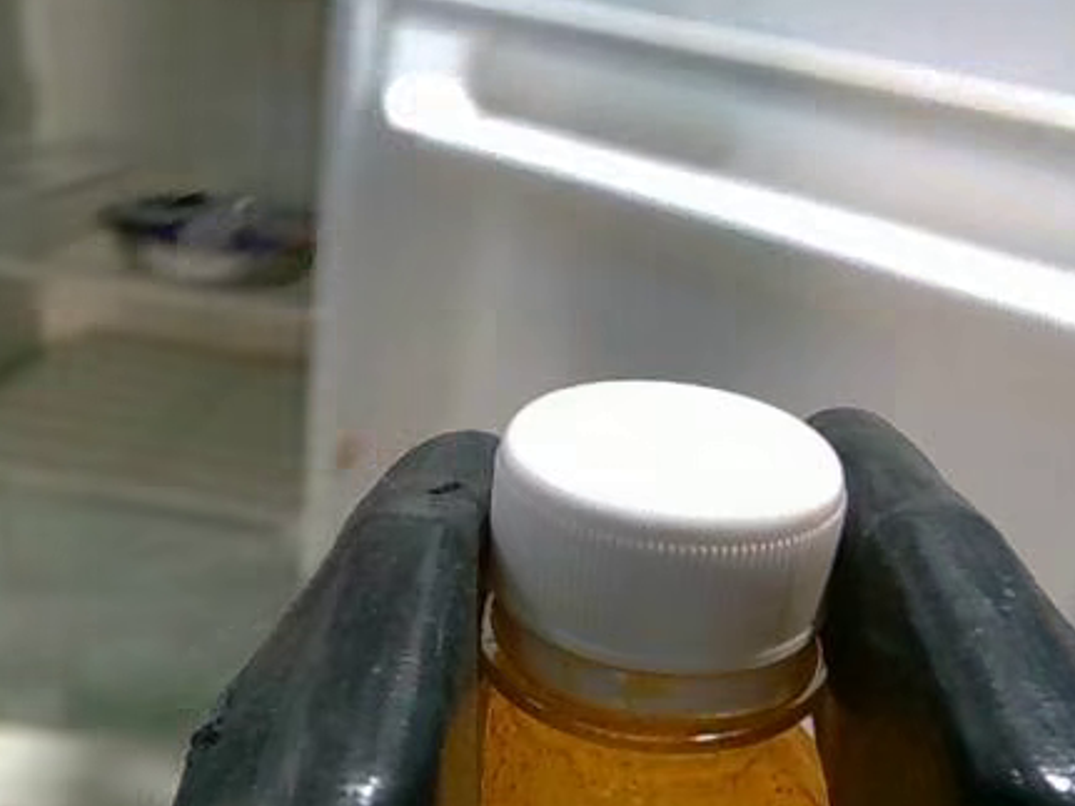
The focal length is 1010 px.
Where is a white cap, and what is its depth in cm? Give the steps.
Location: (667, 515)
Edge pixels: (492, 534), (839, 534)
Span in the image = 839 − 492 = 347 px
Physical span ≈ 2.6 cm
Distance from the camera = focal length × physical span ÷ span in the image = 1010 × 2.6 ÷ 347 = 7.6 cm
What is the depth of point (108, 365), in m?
0.87
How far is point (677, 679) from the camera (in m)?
0.07
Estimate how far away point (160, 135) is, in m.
0.88
